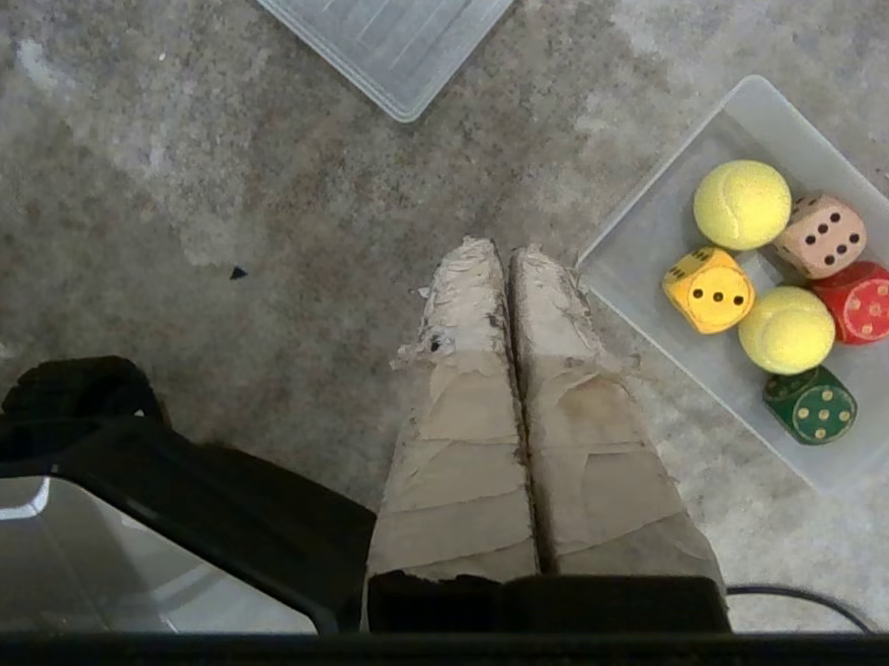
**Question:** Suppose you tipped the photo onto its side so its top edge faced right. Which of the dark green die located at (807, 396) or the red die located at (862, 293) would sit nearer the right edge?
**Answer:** the red die

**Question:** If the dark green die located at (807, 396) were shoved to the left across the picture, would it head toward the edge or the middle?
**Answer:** the middle

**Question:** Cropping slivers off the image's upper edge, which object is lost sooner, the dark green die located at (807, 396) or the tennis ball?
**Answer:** the tennis ball

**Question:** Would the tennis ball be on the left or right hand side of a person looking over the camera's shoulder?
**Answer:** right

